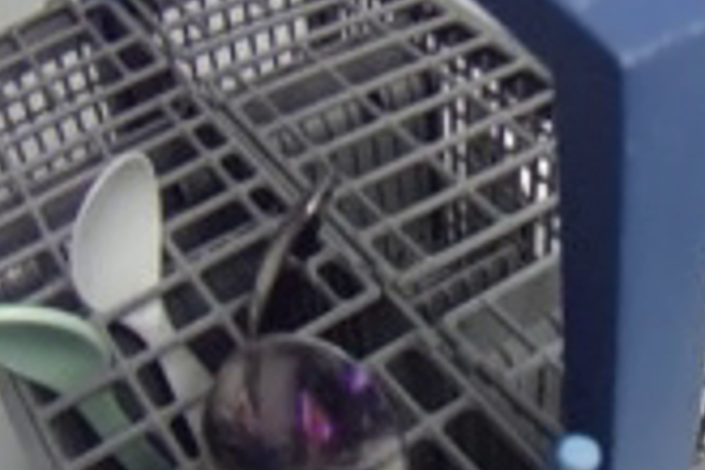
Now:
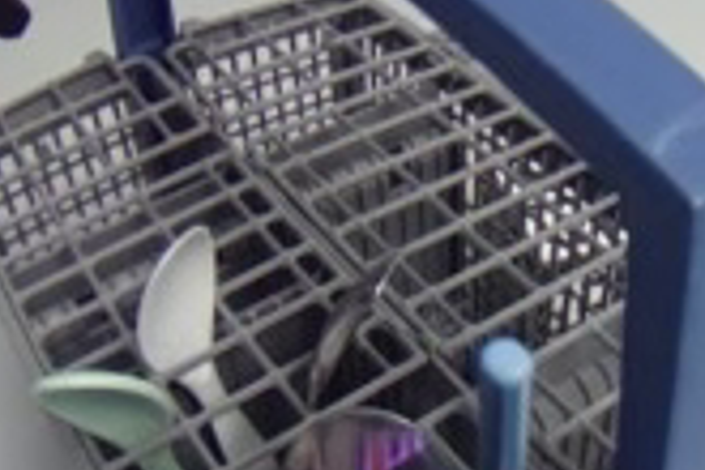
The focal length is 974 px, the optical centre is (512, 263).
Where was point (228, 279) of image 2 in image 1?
[175, 215]
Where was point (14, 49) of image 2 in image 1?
[1, 12]
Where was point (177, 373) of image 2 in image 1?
[120, 314]
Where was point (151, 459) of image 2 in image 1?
[90, 402]
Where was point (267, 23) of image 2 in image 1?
out of view
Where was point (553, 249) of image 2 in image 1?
[523, 177]
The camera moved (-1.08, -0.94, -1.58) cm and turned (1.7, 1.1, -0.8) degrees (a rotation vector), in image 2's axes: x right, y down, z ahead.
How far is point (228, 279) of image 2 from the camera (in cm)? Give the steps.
In image 1: (175, 215)
Lens distortion: too large to triangulate
Depth by eye ~ 21.7 cm
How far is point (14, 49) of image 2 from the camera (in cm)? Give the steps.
In image 1: (1, 12)
Lens distortion: too large to triangulate
Depth by eye ~ 50.7 cm
